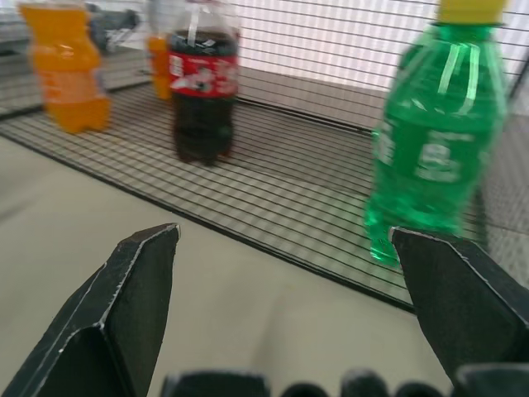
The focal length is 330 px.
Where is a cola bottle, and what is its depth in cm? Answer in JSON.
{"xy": [202, 41], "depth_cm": 26.7}
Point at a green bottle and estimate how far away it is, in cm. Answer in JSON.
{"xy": [445, 111], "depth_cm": 15.9}
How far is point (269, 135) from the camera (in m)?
0.393
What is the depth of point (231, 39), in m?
0.279
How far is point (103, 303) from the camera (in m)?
0.060
